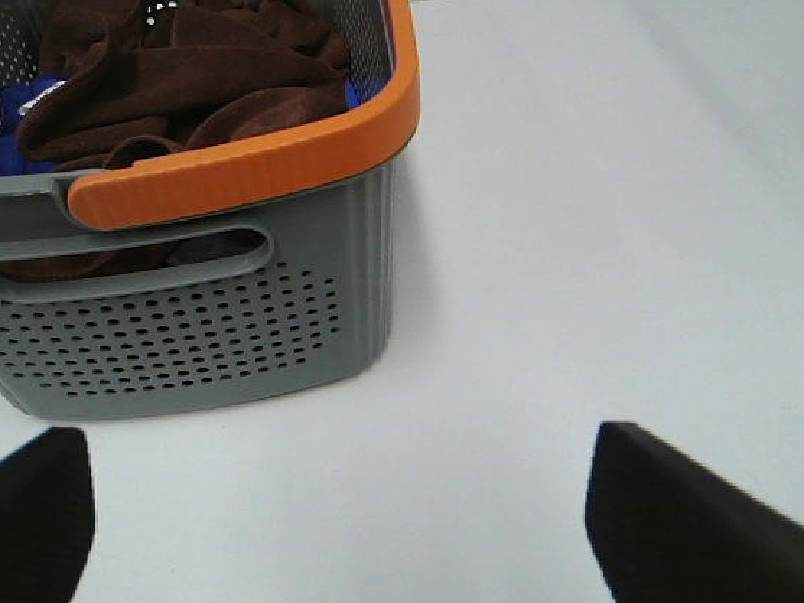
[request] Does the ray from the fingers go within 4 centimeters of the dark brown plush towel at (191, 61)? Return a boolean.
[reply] false
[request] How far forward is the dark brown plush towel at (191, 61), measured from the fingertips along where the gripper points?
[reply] 35.0 centimeters.
